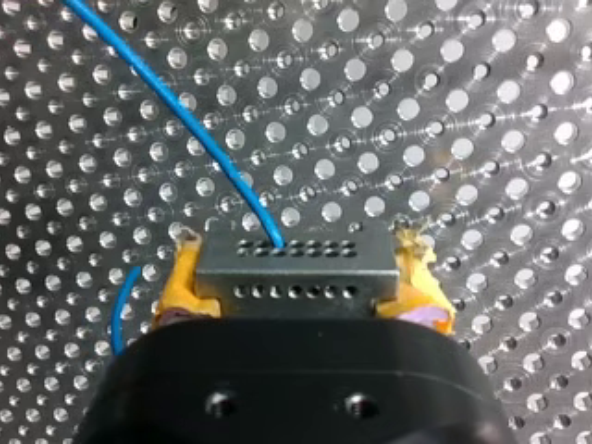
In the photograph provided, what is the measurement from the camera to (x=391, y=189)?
0.807 ft

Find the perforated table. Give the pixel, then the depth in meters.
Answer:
(504, 121), 0.228 meters

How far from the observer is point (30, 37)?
0.27 metres

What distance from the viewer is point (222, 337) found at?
0.281ft

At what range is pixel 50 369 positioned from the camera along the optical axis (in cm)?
32.0

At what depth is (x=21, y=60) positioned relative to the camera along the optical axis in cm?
27.5

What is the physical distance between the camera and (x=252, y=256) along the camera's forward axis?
130 millimetres

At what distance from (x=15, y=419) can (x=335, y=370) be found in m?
0.33

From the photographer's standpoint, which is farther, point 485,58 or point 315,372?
point 485,58

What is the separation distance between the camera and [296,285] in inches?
4.98

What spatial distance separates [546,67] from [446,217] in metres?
0.07

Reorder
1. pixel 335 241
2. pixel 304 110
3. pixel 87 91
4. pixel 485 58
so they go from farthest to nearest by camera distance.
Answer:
pixel 87 91
pixel 304 110
pixel 485 58
pixel 335 241

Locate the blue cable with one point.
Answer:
[189, 123]

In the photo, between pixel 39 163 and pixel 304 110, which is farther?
pixel 39 163

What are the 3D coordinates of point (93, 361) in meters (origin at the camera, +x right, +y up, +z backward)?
(-0.115, -0.079, -0.314)

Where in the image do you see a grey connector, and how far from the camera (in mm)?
(293, 265), 126 mm

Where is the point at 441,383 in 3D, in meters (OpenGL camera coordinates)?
(0.020, -0.023, -0.077)

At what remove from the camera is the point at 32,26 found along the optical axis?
27.1cm

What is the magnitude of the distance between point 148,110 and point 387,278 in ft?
0.60

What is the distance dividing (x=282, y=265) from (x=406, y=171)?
0.429 feet
